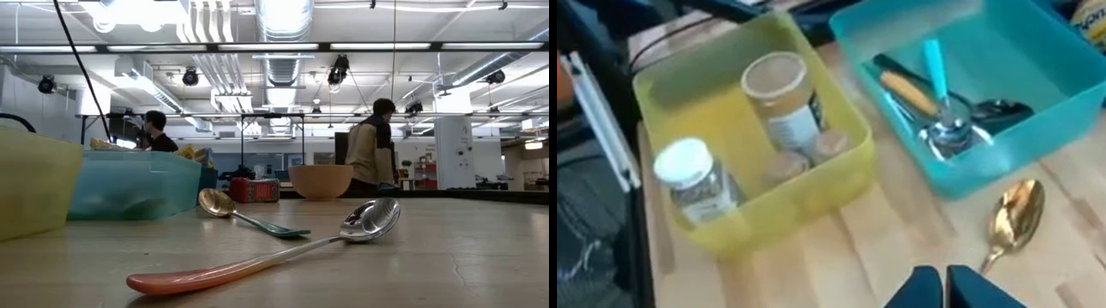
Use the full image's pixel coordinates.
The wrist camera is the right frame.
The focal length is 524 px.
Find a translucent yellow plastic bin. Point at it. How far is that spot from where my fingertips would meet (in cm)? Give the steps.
Where the fingertips would meet: at (950, 295), depth ≈ 10.9 cm
Translucent yellow plastic bin: at (812, 176), depth ≈ 44.2 cm
Ahead = object depth − fingertip depth = 44.2 − 10.9 = 33.3 cm
Right of the fingertips ≈ -8.4 cm
Down from the fingertips ≈ -4.4 cm
Distance = √(ahead² + right² + down²) = √(33.3² + (-8.4)² + (-4.4)²) = 34.6 cm
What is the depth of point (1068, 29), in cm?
48.4
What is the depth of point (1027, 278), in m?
0.42
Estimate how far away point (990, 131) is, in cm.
50.6
